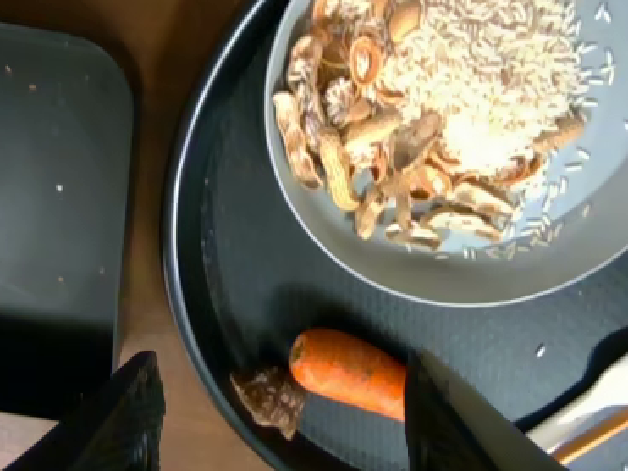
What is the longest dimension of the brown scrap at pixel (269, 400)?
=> 4.4 cm
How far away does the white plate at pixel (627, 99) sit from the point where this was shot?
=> 23.9 cm
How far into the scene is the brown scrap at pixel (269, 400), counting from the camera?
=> 28.3 cm
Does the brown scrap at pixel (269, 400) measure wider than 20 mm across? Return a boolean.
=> True
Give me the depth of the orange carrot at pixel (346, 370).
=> 27.4 cm
